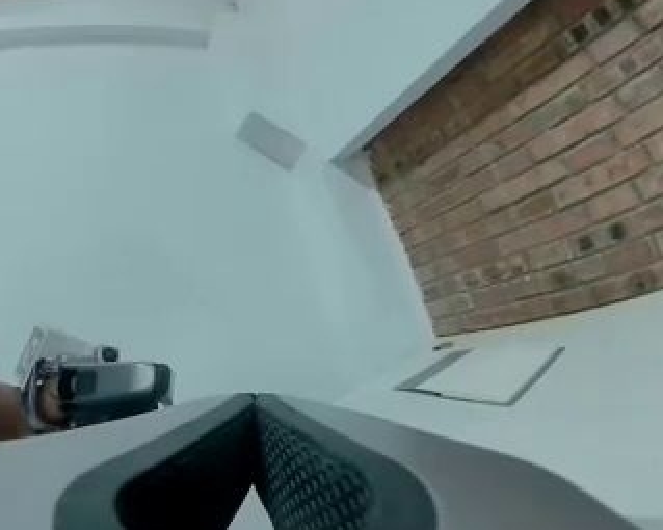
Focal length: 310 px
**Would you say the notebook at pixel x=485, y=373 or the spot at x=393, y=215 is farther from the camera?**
The spot at x=393, y=215

